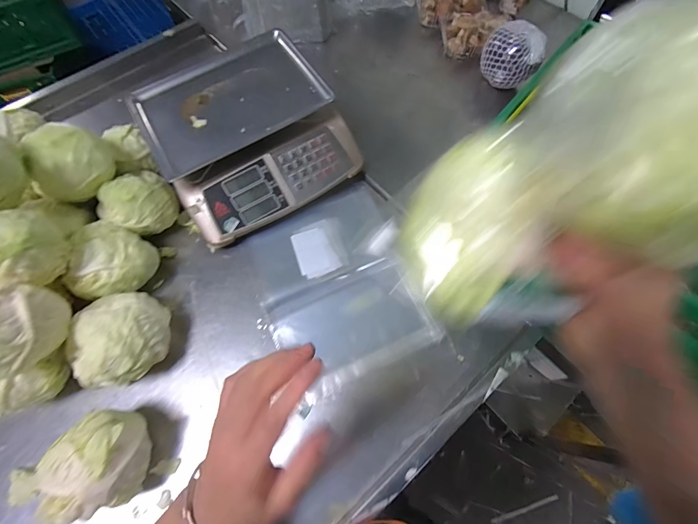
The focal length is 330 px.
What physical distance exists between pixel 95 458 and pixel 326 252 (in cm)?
42.9

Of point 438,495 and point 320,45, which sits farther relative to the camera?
point 438,495

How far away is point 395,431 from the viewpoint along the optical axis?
0.525 meters

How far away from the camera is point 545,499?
3.605ft

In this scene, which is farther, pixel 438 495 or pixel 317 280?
pixel 438 495

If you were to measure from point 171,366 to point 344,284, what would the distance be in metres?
0.328

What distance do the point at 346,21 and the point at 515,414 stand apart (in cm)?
133.4

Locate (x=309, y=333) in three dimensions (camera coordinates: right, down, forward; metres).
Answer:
(-0.069, 0.124, 0.569)

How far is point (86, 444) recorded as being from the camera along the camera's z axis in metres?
0.405

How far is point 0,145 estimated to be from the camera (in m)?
0.429

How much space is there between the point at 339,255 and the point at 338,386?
8.98 inches

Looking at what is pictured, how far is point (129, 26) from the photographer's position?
206.8cm

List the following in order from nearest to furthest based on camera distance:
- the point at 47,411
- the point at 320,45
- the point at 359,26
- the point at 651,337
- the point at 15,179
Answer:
the point at 651,337 < the point at 15,179 < the point at 47,411 < the point at 320,45 < the point at 359,26

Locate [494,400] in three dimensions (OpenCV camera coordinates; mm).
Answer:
(527, 504, 1185)

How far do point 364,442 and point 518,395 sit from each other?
78.5 cm

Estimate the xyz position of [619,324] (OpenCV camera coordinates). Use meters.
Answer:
(0.154, 0.036, 0.186)

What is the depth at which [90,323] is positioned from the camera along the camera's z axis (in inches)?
18.05

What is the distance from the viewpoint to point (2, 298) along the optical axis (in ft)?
1.337

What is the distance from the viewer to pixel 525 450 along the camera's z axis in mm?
1160

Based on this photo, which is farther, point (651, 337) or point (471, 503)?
point (471, 503)

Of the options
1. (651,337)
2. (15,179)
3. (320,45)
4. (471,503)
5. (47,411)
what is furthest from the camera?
(471,503)

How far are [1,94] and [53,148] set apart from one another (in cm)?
162.2

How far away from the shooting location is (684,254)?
13.7 centimetres
